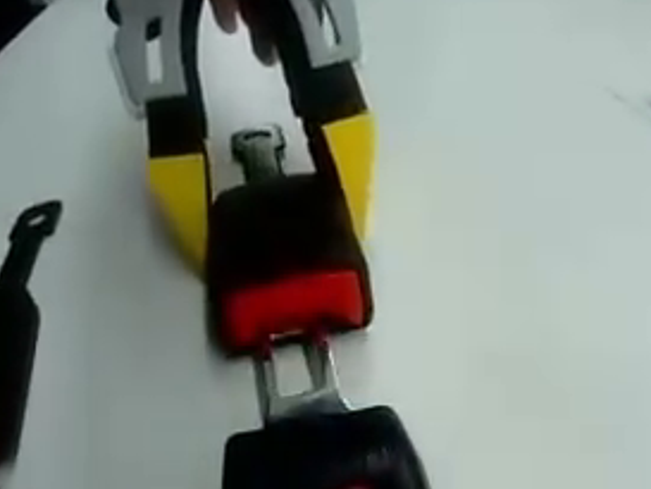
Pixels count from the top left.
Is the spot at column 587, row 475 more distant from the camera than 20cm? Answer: No
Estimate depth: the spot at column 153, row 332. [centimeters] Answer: Around 17.7cm
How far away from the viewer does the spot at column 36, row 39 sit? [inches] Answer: Around 25.5in
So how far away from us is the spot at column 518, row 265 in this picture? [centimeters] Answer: Around 18.7cm
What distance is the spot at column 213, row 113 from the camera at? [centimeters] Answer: Around 31.6cm
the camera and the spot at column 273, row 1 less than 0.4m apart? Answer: Yes
